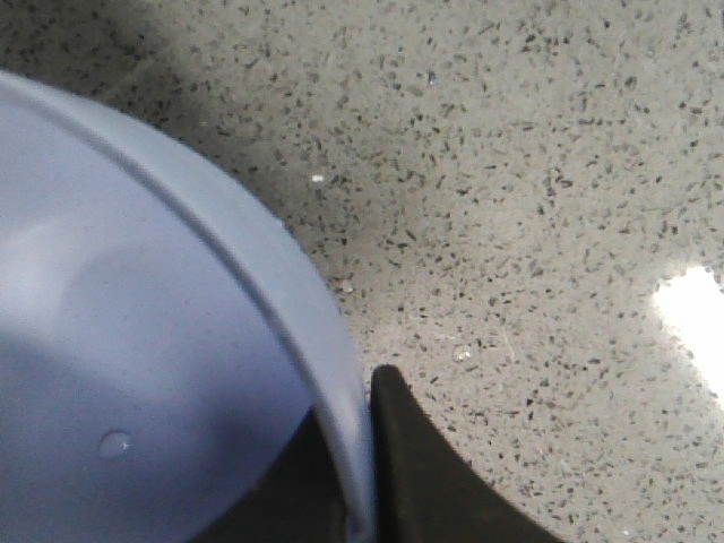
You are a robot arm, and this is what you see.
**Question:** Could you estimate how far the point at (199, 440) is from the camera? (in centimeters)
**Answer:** around 15.5 cm

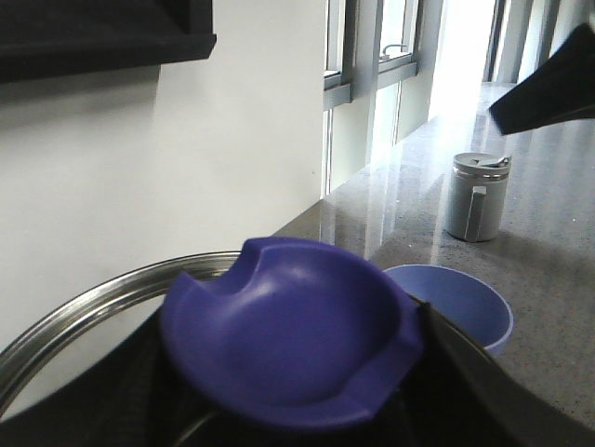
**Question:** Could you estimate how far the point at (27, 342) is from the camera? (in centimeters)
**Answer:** around 19.4 cm

